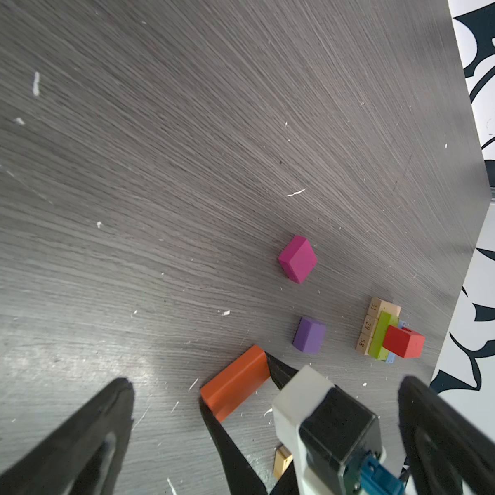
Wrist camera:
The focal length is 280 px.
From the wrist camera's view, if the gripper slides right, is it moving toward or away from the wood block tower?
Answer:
Toward
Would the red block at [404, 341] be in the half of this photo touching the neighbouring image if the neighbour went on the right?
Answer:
Yes
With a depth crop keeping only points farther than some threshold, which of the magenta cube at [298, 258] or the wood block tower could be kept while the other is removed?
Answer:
The wood block tower
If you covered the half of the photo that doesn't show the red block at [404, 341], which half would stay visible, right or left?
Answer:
Right
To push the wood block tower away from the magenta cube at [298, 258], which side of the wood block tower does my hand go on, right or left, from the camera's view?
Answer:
Left
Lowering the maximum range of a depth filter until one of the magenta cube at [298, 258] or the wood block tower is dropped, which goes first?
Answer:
The wood block tower
